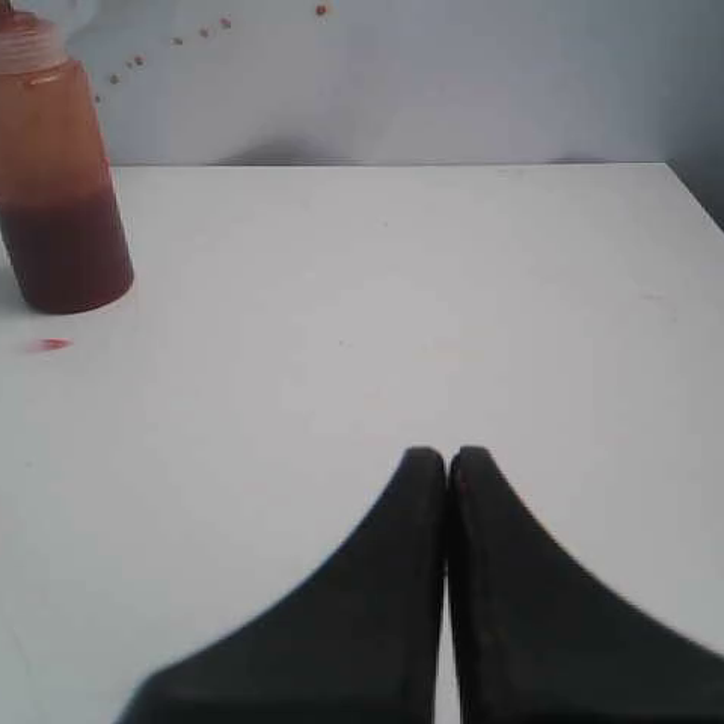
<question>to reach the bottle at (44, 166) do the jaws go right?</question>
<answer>no</answer>
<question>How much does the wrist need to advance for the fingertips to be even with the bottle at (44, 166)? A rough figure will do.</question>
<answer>12 inches</answer>
